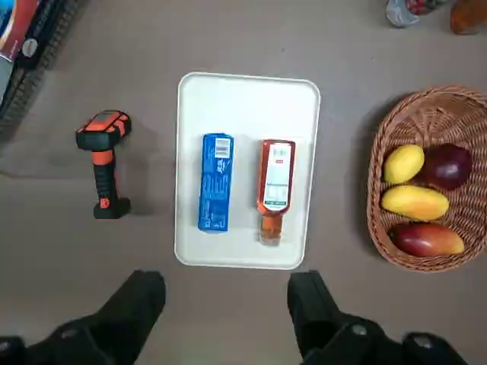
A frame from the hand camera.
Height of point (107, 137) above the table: 9 centimetres.
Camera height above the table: 57 centimetres.
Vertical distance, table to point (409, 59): 0 centimetres.
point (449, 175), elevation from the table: 7 centimetres.
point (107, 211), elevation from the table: 7 centimetres.
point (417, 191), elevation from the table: 5 centimetres.
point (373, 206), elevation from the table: 6 centimetres.
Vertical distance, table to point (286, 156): 6 centimetres.
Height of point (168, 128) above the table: 0 centimetres.
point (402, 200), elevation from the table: 5 centimetres.
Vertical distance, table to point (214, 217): 6 centimetres.
